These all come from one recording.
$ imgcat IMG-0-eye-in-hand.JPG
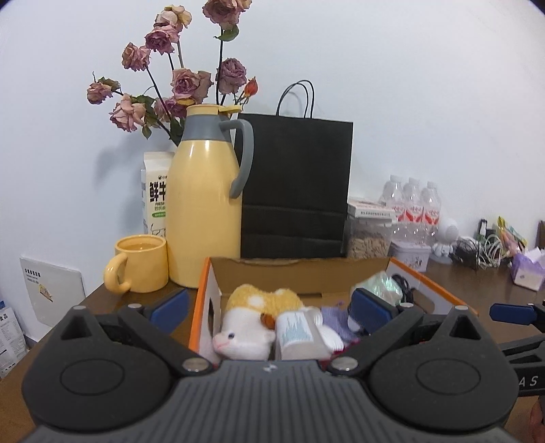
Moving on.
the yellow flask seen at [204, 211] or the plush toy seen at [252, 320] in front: the plush toy
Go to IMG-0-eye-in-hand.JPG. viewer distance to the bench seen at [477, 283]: 47.6 cm
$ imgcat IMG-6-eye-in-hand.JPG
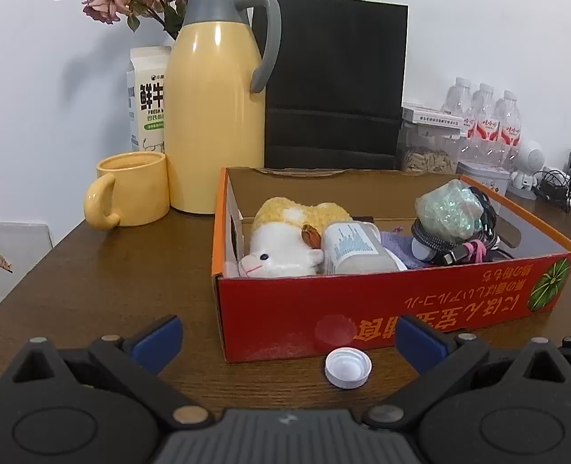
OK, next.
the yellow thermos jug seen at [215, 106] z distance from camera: 37.3 cm
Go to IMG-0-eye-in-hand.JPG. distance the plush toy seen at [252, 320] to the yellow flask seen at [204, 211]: 20.0 cm
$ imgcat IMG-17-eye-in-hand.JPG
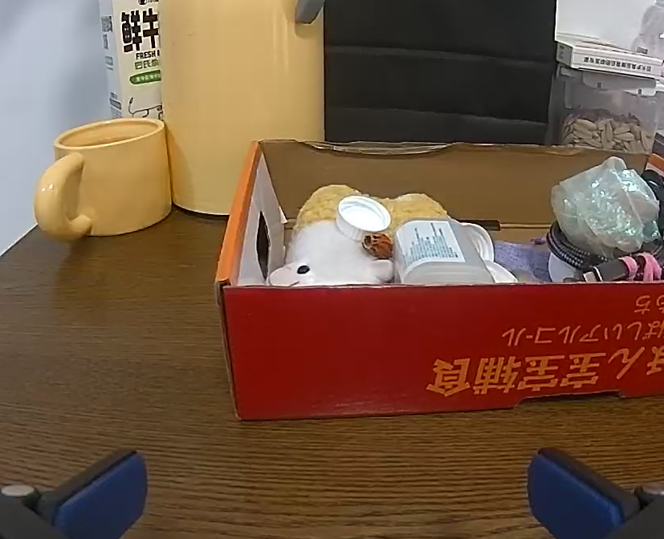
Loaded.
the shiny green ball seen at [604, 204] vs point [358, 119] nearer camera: the shiny green ball seen at [604, 204]
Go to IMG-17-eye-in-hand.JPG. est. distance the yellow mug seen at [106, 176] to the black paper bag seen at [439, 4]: 34.8 cm
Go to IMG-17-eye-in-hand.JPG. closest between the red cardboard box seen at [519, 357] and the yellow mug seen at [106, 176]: the red cardboard box
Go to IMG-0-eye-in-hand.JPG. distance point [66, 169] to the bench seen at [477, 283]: 125.1 cm
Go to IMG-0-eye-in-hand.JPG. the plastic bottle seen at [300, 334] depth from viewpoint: 21.7 cm
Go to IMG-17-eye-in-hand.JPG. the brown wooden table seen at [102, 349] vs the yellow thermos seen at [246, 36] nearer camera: the brown wooden table
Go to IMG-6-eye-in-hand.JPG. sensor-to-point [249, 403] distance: 18.1 cm
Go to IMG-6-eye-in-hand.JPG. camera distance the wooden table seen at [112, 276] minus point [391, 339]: 7.4 cm
